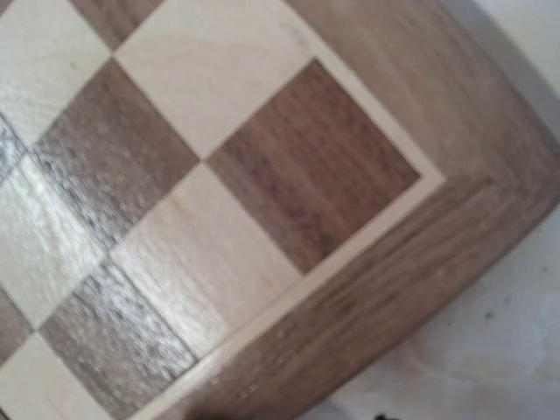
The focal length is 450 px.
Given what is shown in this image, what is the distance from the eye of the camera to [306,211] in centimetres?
8.6

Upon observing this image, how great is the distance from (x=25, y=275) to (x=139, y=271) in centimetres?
3.1

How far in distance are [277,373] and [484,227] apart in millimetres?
51

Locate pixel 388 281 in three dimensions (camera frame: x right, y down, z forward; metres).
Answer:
(0.022, 0.014, 0.085)

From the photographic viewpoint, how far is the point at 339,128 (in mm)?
84

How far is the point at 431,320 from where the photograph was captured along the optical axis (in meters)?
0.110

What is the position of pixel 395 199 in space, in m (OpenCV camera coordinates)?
(0.023, -0.002, 0.083)

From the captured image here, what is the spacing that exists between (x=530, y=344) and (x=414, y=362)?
0.104ft

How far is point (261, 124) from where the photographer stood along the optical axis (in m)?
0.086

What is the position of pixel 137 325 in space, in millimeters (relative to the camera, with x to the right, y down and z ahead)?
(-30, 25, 94)

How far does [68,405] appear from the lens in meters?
0.100

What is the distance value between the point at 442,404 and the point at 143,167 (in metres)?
0.098

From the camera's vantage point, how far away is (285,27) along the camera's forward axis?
0.083 meters

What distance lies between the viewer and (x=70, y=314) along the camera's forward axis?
0.097m

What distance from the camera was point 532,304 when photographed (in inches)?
4.12

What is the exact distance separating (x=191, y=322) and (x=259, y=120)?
44 millimetres

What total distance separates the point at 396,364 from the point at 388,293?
3.8 cm

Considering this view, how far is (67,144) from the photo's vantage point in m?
0.093
